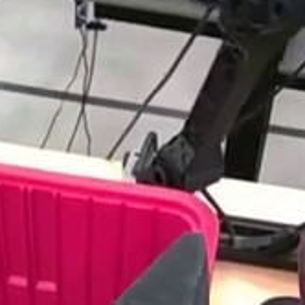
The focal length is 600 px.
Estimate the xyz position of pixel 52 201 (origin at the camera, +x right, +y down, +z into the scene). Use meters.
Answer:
(-0.098, 0.049, 0.603)

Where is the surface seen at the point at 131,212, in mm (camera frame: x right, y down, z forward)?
(-20, 59, 593)

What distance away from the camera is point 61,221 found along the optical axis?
2.021 ft

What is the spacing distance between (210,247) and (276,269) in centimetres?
29.2

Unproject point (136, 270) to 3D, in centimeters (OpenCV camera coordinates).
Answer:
(-1.5, 12.5, 63.3)

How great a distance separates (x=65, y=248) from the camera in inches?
25.04

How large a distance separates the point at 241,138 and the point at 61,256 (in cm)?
74.2

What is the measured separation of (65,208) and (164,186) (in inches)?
6.63

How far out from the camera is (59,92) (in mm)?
2848

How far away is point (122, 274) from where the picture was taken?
2.102 ft

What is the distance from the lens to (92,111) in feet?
9.009

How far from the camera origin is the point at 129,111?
2773 mm

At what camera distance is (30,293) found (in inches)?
26.79

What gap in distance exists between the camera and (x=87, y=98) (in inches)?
111.67

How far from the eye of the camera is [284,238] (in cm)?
79.9
